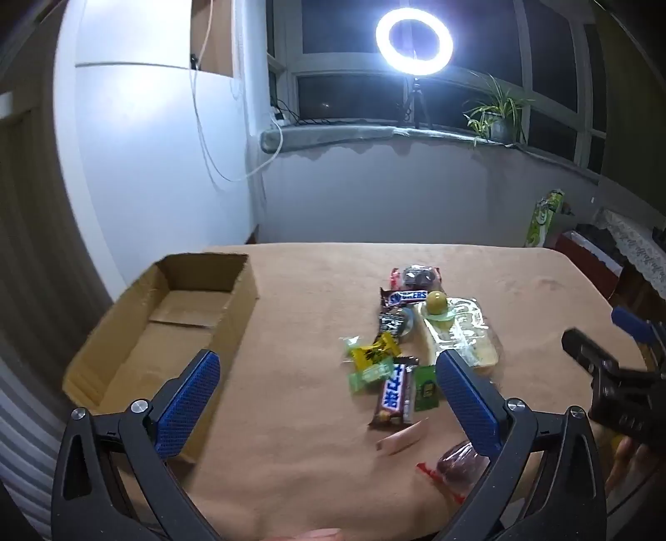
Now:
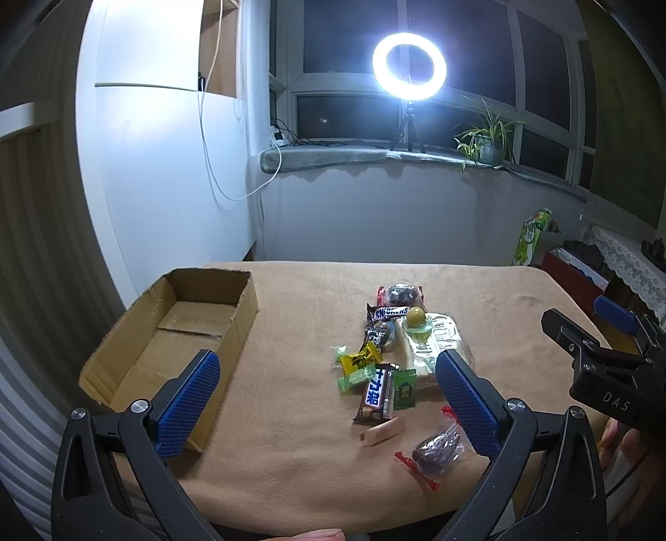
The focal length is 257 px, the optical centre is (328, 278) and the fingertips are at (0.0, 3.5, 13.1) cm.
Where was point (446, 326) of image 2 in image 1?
[471, 313]
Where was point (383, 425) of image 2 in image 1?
[404, 432]
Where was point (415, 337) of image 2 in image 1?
[437, 326]
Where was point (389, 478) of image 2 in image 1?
[410, 492]
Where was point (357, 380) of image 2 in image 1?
[372, 377]
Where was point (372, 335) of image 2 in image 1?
[388, 324]
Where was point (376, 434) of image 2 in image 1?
[396, 442]
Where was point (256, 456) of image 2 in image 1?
[256, 468]
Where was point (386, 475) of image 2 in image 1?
[406, 488]
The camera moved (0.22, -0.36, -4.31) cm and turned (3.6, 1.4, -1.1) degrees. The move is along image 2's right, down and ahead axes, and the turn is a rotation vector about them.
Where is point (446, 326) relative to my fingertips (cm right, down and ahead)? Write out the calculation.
In image 1: (471, 313)
Lens distortion: too large to triangulate
Estimated depth ≈ 29.8 cm
Right of the camera ≈ 15.0 cm
Down from the camera ≈ 6.2 cm
Offset = (right, down, depth) − fingertips = (15.0, 6.2, 29.8) − (0.0, 3.5, 13.1) = (15.0, 2.7, 16.7) cm
Between the fingers? no
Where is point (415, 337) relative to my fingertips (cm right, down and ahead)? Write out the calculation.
In image 1: (437, 326)
Lens distortion: too large to triangulate
Estimated depth ≈ 29.1 cm
Right of the camera ≈ 10.4 cm
Down from the camera ≈ 7.2 cm
Offset = (right, down, depth) − fingertips = (10.4, 7.2, 29.1) − (0.0, 3.5, 13.1) = (10.4, 3.7, 16.0) cm
Between the fingers? no
